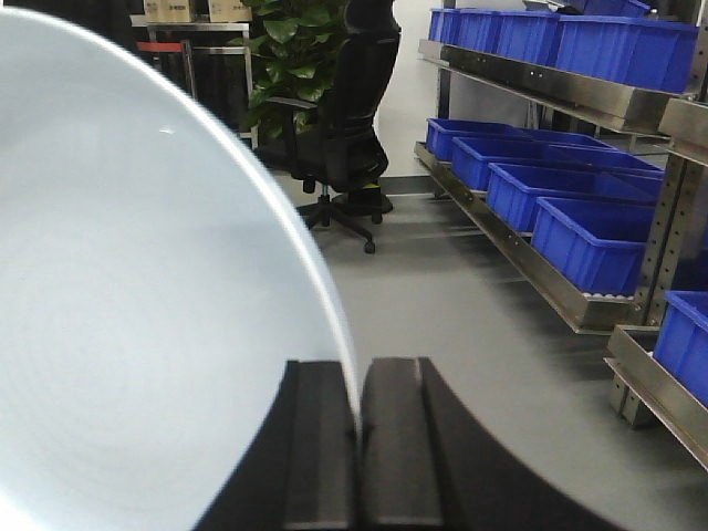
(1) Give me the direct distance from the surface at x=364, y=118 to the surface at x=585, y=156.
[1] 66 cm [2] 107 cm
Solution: 2
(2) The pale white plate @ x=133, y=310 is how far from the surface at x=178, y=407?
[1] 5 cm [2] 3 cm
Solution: 2
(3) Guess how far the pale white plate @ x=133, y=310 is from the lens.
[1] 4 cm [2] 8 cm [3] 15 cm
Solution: 3
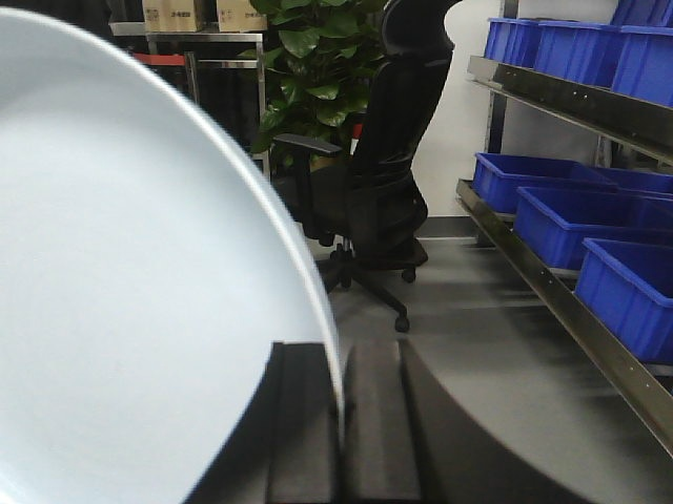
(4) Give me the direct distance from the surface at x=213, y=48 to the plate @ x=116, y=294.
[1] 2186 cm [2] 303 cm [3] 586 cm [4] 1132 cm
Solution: 2
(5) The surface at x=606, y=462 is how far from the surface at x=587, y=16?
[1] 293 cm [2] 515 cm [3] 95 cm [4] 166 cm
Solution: 4
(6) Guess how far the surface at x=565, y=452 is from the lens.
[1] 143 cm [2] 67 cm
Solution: 1
